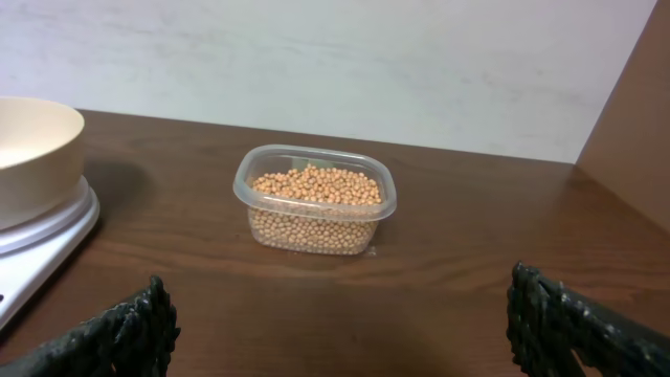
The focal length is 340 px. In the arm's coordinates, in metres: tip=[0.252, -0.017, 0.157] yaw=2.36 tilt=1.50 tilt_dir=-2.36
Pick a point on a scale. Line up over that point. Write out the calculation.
Scale: pixel (38, 242)
Going straight down, the gripper lands: below the image
Error right in the image ≈ -0.231 m
Error up in the image ≈ 0.155 m
Image right, in the arm's axes = (cos(yaw), sin(yaw)) = (cos(2.36), sin(2.36)) = (-0.710, 0.704)
Image up, in the arm's axes = (-sin(yaw), cos(yaw)) = (-0.704, -0.710)
Move = error right * image right + error up * image up = -0.231 * (-0.710, 0.704) + 0.155 * (-0.704, -0.710) = (0.055, -0.273) m
Goal = tip + move = (0.252, -0.017) + (0.055, -0.273) = (0.307, -0.290) m
Distance to move = sqrt(0.055^2 + (-0.273)^2) = 0.278 m
Lined up before moving (within 0.02 m)? 0.278 >= 0.02, so no
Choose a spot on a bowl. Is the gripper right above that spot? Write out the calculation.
Bowl: pixel (40, 124)
Going straight down, the gripper lands: below the image
Error right in the image ≈ -0.285 m
Error up in the image ≈ 0.253 m
Image right, in the arm's axes = (cos(yaw), sin(yaw)) = (cos(2.36), sin(2.36)) = (-0.710, 0.704)
Image up, in the arm's axes = (-sin(yaw), cos(yaw)) = (-0.704, -0.710)
Move = error right * image right + error up * image up = -0.285 * (-0.710, 0.704) + 0.253 * (-0.704, -0.710) = (0.024, -0.380) m
Goal = tip + move = (0.252, -0.017) + (0.024, -0.380) = (0.276, -0.397) m
Distance to move = sqrt(0.024^2 + (-0.380)^2) = 0.381 m
Lined up (within 0.02 m)? 0.381 >= 0.02, so no
